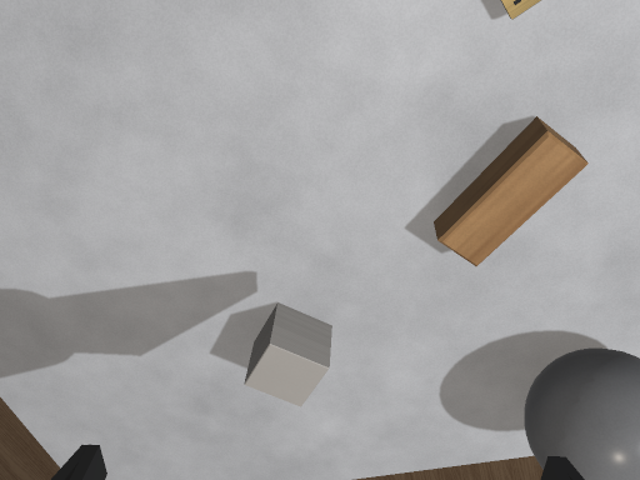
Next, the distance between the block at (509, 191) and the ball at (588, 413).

Best guess: 3.8 inches.

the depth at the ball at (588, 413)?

Close to 8.8 inches.

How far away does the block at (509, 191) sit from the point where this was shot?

I'd estimate 8.2 inches.

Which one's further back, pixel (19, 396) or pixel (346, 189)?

Pixel (19, 396) sits farther back.

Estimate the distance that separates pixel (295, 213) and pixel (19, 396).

Best guess: 7.9 inches.

